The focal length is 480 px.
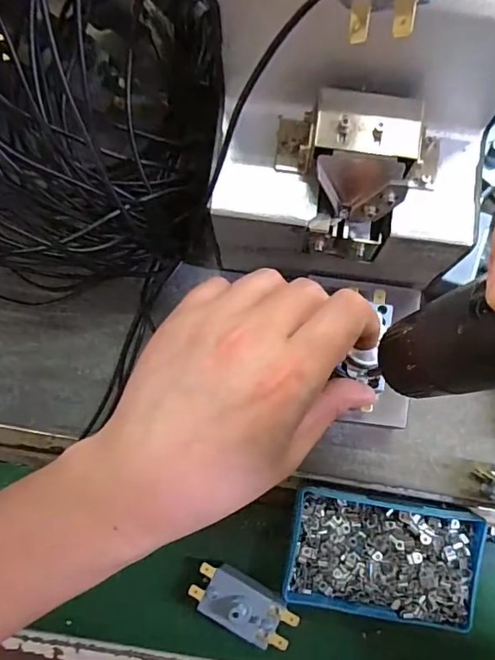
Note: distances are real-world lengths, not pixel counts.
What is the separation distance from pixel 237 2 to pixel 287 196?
75 mm

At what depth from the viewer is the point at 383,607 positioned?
0.898 feet

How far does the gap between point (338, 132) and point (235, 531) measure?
0.239 meters

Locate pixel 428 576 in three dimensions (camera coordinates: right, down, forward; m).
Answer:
(0.110, 0.150, 0.275)

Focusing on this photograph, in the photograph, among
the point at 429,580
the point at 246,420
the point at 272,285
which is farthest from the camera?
the point at 429,580

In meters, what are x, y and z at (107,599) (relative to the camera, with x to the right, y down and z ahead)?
(-0.091, 0.176, 0.303)

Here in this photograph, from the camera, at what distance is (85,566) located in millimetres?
183

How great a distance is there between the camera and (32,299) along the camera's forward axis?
0.307 meters

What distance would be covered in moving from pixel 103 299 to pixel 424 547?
252 millimetres

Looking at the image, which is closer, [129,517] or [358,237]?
[129,517]

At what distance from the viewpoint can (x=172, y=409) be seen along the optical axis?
189 mm

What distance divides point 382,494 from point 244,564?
0.323 feet

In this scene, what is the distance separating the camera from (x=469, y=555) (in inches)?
10.82

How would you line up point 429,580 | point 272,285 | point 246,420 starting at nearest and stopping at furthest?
point 246,420, point 272,285, point 429,580

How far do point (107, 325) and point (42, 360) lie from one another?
0.141ft

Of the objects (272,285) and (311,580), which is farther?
(311,580)

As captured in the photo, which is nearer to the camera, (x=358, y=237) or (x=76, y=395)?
(x=358, y=237)

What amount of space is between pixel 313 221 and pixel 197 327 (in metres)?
0.077

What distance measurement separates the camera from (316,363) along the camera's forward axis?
186 mm

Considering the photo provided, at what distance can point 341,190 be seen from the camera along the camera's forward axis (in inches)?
8.92

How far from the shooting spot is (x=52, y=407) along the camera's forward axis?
0.954 ft

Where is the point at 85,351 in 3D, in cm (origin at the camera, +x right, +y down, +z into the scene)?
(-9.8, 1.4, 29.9)

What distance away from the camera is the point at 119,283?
315 millimetres
